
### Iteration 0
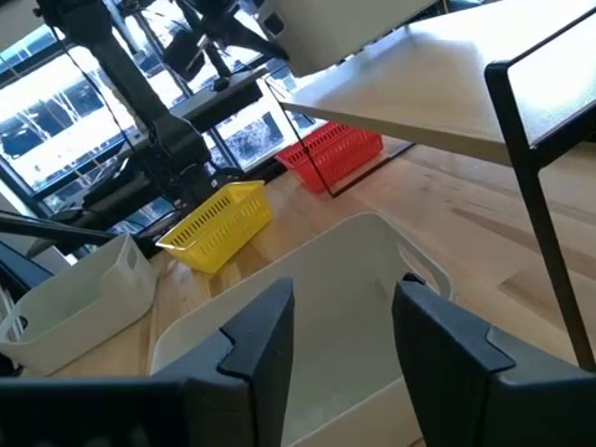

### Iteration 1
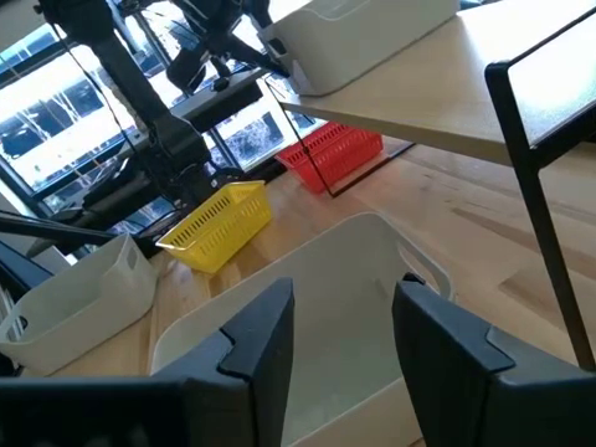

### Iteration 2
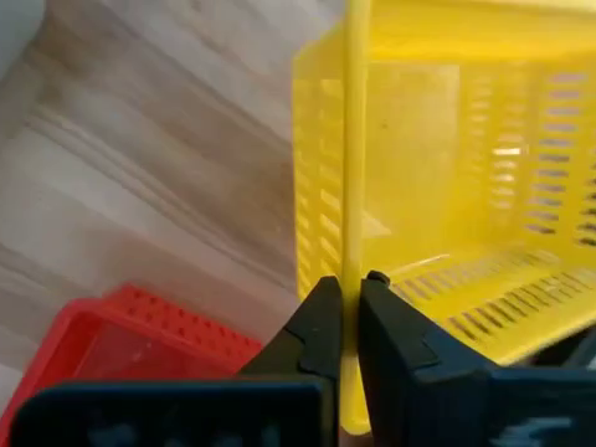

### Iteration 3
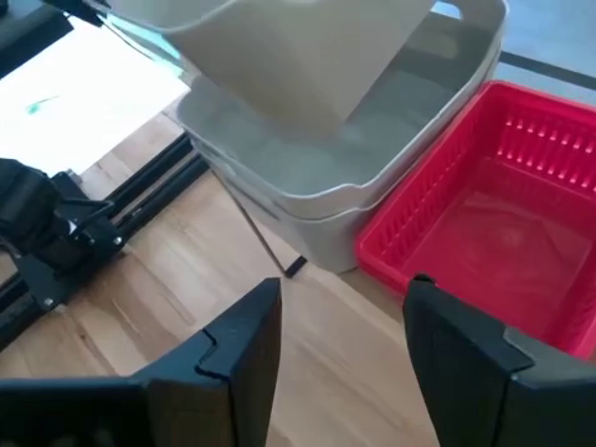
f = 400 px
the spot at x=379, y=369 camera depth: 387 mm
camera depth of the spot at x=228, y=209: 546 mm
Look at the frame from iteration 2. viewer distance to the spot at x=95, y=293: 195 mm
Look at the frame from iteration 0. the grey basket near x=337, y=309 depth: 344 mm
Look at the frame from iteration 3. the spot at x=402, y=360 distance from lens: 386 mm
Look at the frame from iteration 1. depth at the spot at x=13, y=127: 2421 mm
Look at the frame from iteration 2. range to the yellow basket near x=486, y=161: 220 mm
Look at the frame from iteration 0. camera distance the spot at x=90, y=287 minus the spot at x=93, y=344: 99 mm
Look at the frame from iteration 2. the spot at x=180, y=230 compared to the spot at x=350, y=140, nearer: The spot at x=350, y=140
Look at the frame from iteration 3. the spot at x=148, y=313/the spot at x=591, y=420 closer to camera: The spot at x=591, y=420
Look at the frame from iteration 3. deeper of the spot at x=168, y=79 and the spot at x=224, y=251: The spot at x=168, y=79
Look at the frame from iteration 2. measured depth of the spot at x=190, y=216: 197 mm
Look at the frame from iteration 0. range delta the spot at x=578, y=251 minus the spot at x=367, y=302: -58 mm
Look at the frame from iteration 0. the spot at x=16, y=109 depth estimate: 2404 mm
